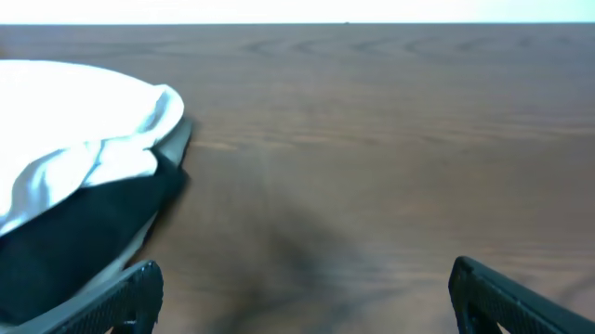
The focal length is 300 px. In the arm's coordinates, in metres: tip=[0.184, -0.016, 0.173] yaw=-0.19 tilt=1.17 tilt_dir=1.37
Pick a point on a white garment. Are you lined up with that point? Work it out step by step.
White garment: at (75, 122)
Going straight down, the gripper lands: below the image
Offset right in the image ~ -0.185 m
Offset up in the image ~ 0.153 m
Image right, in the arm's axes = (cos(yaw), sin(yaw)) = (cos(-0.19), sin(-0.19)) = (0.982, -0.189)
Image up, in the arm's axes = (-sin(yaw), cos(yaw)) = (0.189, 0.982)
Move = offset right * image right + offset up * image up = -0.185 * (0.982, -0.189) + 0.153 * (0.189, 0.982) = (-0.153, 0.185) m
Target = tip + move = (0.184, -0.016) + (-0.153, 0.185) = (0.031, 0.169) m
Distance to move = sqrt((-0.153)**2 + 0.185**2) = 0.240 m
Lined up (within 0.02 m)? 0.240 >= 0.02, so no
